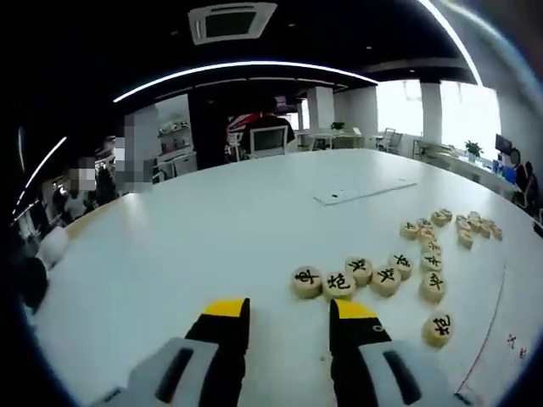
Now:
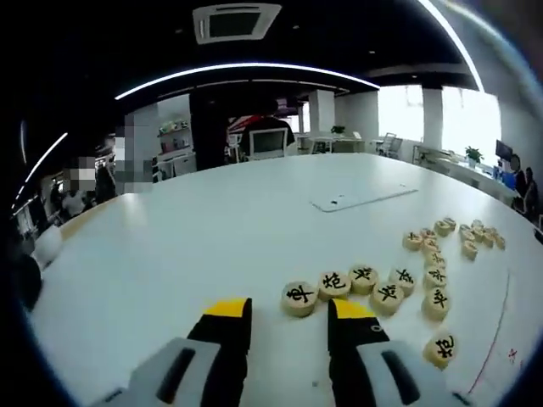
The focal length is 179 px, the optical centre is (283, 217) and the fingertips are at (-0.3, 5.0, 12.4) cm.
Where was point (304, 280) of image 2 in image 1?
[308, 267]
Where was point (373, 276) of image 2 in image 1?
[369, 267]
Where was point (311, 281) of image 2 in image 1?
[318, 266]
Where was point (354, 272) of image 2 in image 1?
[349, 265]
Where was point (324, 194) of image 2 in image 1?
[325, 189]
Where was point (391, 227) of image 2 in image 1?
[389, 219]
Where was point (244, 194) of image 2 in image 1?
[247, 190]
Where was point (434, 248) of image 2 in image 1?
[430, 236]
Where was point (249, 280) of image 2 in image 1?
[250, 277]
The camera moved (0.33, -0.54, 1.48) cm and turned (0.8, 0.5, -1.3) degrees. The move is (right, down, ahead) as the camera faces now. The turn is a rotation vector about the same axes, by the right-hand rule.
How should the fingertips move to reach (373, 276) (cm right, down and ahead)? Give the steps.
Match in image 1: (369, 267)
Lens distortion: too large to triangulate
Depth by eye ≈ 13.1 cm
Right of the camera ≈ 7.6 cm
Down from the camera ≈ 5.0 cm
From the fingertips = (right, down, depth) - fingertips = (7.6, 5.0, 13.1) - (-0.3, 5.0, 12.4) = (7.9, 0.0, 0.7) cm
Would the fingertips close on that exact spot? no
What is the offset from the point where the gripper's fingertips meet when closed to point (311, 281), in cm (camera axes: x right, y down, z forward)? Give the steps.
Match in image 1: (318, 266)
Lens distortion: small
Without the rotation = (318, 266) rotated by (-0.8, -0.5, 1.3) degrees = (315, 269)
Shift in y = 269 - 281 = -12 px
Pixels from centre = 269 - 217 = 52 px
Depth = (focal length × move down - pixels from centre × move ahead) / shift = (179 × (-0.54) - 52 × 1.48) / (-12) = (-96.66 - 76.96) / (-12) = -173.62 / (-12) = 14.5 cm
Right of the camera ≈ 2.4 cm
Down from the camera ≈ 5.4 cm
From the fingertips = (right, down, depth) - fingertips = (2.4, 5.4, 14.5) - (-0.3, 5.0, 12.4) = (2.7, 0.4, 2.1) cm
Would the fingertips close on that exact spot? no
